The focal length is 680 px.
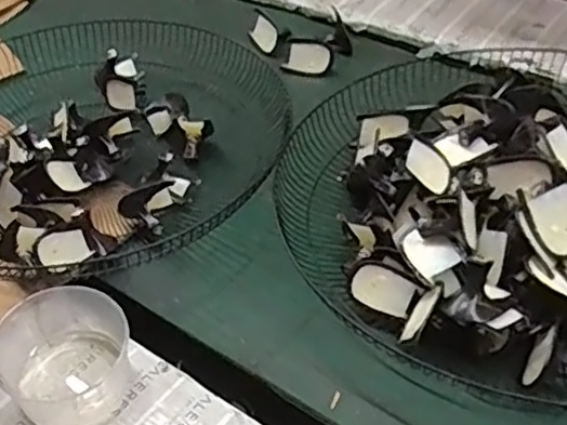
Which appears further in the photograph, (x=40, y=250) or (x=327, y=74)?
(x=327, y=74)

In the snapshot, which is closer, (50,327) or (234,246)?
(50,327)

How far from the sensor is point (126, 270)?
2.190ft

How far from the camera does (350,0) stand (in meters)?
1.085

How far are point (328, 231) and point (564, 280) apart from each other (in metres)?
0.235

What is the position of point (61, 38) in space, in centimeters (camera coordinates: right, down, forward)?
(-31.7, -24.8, 96.8)

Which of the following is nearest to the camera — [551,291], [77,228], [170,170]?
[551,291]

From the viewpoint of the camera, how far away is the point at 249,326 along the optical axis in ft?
2.136

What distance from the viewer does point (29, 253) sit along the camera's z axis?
650 mm

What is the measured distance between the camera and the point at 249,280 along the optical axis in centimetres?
69.5

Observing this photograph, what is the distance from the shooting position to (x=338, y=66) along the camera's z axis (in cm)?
98.5

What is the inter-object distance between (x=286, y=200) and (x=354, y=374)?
211 mm

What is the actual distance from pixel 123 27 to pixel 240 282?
0.477 meters

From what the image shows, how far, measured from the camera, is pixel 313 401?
587 mm

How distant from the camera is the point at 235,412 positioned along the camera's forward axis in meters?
0.561

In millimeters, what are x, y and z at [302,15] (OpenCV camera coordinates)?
(23, -296, 1098)

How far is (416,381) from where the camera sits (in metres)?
0.601

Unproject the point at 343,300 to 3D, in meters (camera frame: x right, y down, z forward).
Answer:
(0.055, 0.083, 0.648)

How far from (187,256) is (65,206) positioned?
0.462 ft

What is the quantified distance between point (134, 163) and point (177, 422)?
1.179ft

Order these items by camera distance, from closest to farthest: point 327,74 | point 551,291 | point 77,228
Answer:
point 551,291 → point 77,228 → point 327,74

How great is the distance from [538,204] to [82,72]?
66.2 cm
